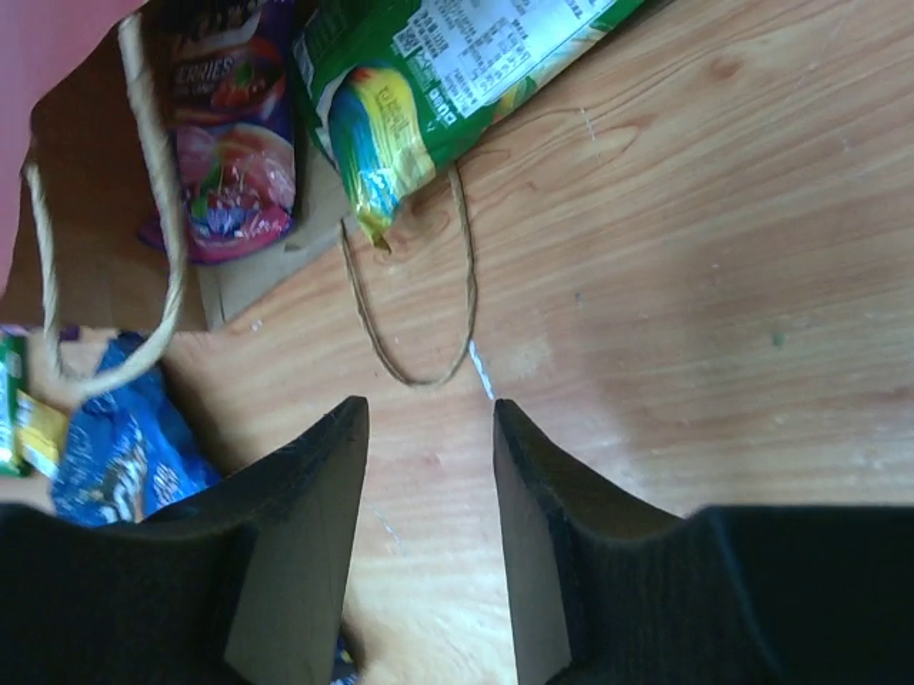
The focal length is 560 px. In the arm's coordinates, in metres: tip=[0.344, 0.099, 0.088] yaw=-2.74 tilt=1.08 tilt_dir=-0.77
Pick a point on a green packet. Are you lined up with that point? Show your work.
Green packet: pixel (404, 82)
Spot straight below the gripper: (554, 403)
Gap right in the picture ≈ -0.040 m
Gap up in the picture ≈ 0.123 m
Picture right, in the arm's axes = (cos(yaw), sin(yaw)) = (cos(-2.74), sin(-2.74)) = (-0.920, -0.391)
Picture up, in the arm's axes = (-sin(yaw), cos(yaw)) = (0.391, -0.920)
Move = gap right × picture right + gap up × picture up = -0.040 × (-0.920, -0.391) + 0.123 × (0.391, -0.920) = (0.085, -0.098) m
Goal = tip + move = (0.344, 0.099) + (0.085, -0.098) = (0.429, 0.001) m
Distance to move = √(0.085² + (-0.098)²) = 0.130 m
Lined up (within 0.02 m)? 0.130 ≥ 0.02, so no
